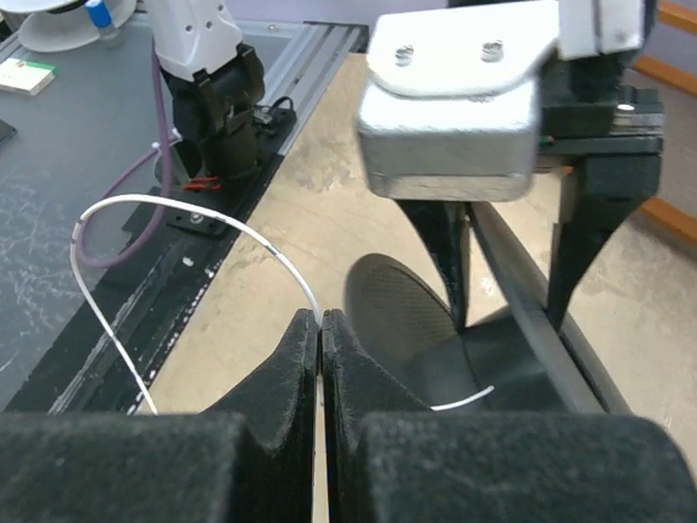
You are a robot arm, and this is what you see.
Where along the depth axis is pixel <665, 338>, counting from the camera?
41.7 centimetres
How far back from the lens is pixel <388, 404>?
8.2 centimetres
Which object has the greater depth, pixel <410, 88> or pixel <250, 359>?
pixel <250, 359>
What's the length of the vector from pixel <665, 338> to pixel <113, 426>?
46.7 centimetres
